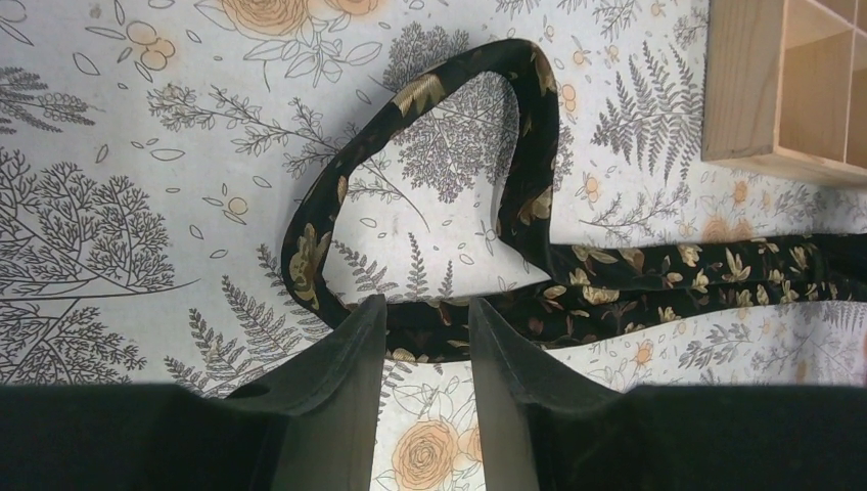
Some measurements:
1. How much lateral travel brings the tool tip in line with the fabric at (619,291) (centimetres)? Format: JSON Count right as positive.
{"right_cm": 11.7}
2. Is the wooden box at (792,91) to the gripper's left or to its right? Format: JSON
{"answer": "right"}
